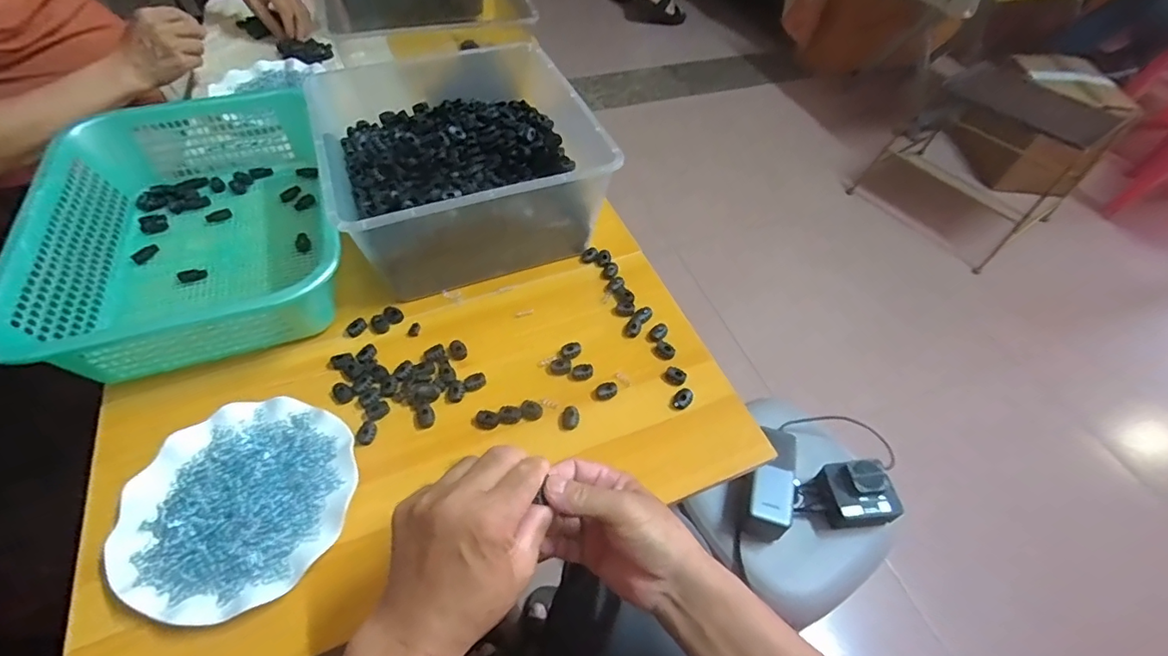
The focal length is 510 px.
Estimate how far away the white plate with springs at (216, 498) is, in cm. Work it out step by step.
Edge pixels: (118, 507), (349, 507)
Actual span ≈ 19.9 cm
Span in pixels = 349 - 118 = 231 px
Distance from the camera = focal length * actual span / span in pixels = 510 * 19.9 / 231 = 43.9 cm
